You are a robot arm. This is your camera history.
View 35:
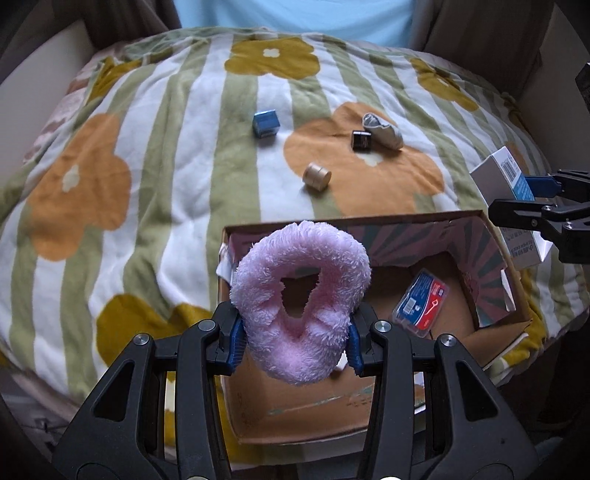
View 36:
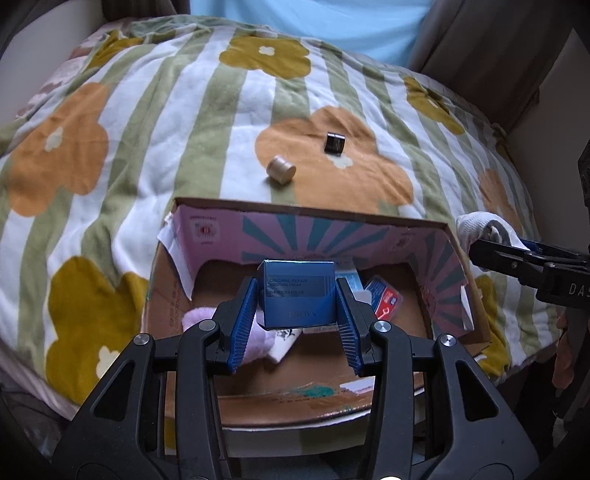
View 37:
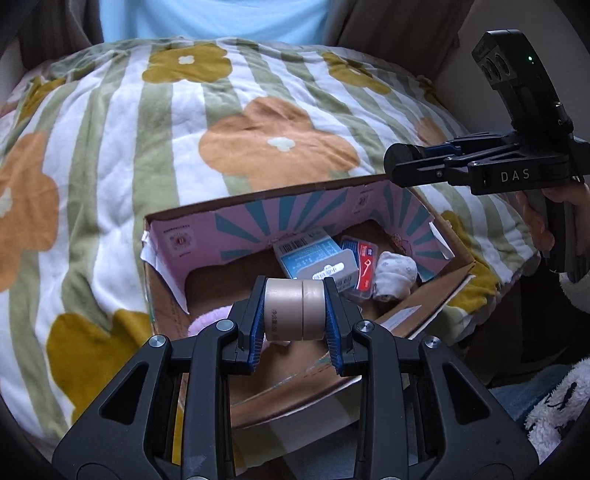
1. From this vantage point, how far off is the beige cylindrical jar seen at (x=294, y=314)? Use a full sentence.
The beige cylindrical jar seen at (x=294, y=314) lies at roughly 10.4 cm from the camera.
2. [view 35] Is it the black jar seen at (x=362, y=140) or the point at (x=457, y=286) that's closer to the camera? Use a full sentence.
Between the black jar seen at (x=362, y=140) and the point at (x=457, y=286), the one that comes first in depth is the point at (x=457, y=286).
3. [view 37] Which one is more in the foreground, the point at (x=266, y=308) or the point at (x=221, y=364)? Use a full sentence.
When the point at (x=266, y=308) and the point at (x=221, y=364) are compared by distance to the camera, the closer is the point at (x=221, y=364).
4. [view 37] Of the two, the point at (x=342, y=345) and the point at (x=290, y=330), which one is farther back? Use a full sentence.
Between the point at (x=342, y=345) and the point at (x=290, y=330), the greater distance from the camera belongs to the point at (x=290, y=330).
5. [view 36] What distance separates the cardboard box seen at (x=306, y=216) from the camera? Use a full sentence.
The distance from the camera to the cardboard box seen at (x=306, y=216) is 21.2 cm.
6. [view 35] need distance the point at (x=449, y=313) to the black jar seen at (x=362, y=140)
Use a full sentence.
Taking depth into account, the point at (x=449, y=313) and the black jar seen at (x=362, y=140) are 30.5 cm apart.
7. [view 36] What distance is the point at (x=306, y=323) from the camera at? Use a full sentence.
Looking through the camera, the point at (x=306, y=323) is about 10.7 cm away.
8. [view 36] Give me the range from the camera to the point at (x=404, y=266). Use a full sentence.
From the look of it, the point at (x=404, y=266) is 30.6 cm from the camera.
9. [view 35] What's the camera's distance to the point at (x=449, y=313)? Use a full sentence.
From the lens, the point at (x=449, y=313) is about 25.0 cm away.
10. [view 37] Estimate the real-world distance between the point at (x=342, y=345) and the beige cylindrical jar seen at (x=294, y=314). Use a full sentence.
A string stretched from the point at (x=342, y=345) to the beige cylindrical jar seen at (x=294, y=314) would measure 3.4 cm.
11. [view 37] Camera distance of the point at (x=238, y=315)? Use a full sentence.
The point at (x=238, y=315) is at a depth of 8.8 cm.
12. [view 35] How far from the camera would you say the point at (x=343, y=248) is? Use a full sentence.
From the lens, the point at (x=343, y=248) is about 9.3 cm away.
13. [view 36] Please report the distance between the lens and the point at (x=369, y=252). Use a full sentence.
The point at (x=369, y=252) has a depth from the camera of 26.5 cm.
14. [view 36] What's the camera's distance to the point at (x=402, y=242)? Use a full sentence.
From where the picture was taken, the point at (x=402, y=242) is about 26.3 cm away.
